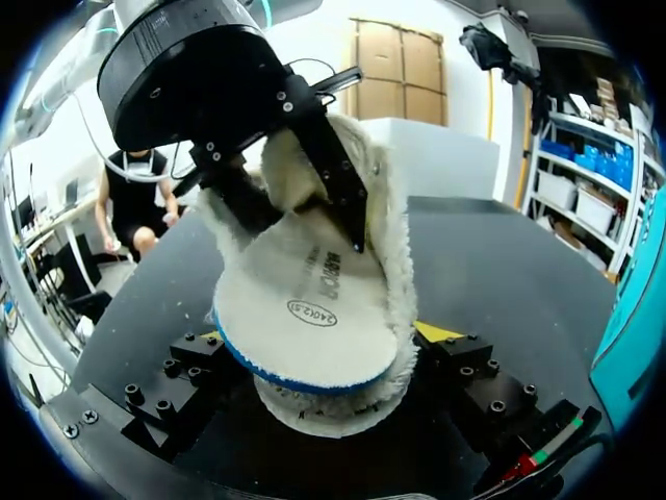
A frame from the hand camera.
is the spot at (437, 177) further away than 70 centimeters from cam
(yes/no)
No
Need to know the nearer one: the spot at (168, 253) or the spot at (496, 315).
The spot at (496, 315)
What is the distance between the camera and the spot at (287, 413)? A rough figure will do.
About 6 centimeters
